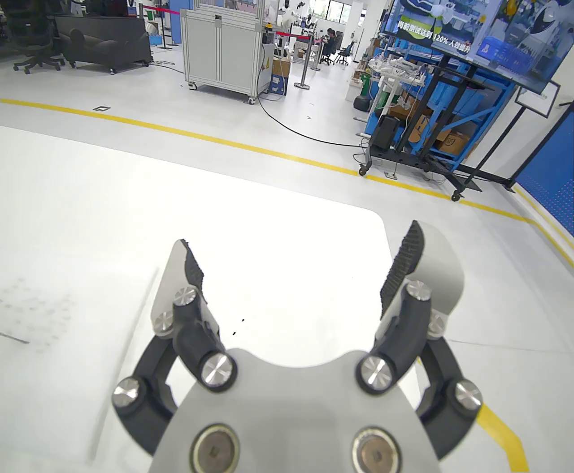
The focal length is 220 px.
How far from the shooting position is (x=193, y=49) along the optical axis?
2.29m

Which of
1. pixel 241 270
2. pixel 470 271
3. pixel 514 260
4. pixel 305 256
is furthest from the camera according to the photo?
pixel 514 260

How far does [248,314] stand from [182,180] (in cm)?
29.3

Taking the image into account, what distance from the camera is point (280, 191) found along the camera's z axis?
17.69 inches

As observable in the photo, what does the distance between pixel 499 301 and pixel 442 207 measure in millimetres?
943

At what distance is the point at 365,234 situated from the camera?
0.42 meters

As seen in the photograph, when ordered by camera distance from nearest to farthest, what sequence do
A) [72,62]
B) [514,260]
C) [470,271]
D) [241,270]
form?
1. [241,270]
2. [470,271]
3. [514,260]
4. [72,62]

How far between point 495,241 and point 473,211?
392 mm

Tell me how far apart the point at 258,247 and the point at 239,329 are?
0.420ft

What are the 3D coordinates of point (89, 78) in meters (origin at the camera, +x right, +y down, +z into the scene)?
(-2.676, -1.987, 2.611)

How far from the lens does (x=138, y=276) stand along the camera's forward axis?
26.6 cm

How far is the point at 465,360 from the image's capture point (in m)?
1.06

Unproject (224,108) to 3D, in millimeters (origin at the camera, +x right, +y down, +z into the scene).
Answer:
(-784, -1465, 2619)

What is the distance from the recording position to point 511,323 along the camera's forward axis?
48.91 inches

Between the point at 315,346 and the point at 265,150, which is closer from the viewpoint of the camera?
the point at 315,346

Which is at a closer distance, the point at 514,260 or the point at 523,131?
the point at 514,260

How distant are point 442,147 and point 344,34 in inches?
176.92

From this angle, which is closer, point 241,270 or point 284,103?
point 241,270

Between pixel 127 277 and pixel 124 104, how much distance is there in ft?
9.40

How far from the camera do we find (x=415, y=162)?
7.250 feet

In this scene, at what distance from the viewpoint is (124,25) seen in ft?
8.57

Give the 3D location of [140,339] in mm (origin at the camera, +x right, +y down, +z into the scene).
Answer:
(-158, 121, 219)

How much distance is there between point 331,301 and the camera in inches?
11.97
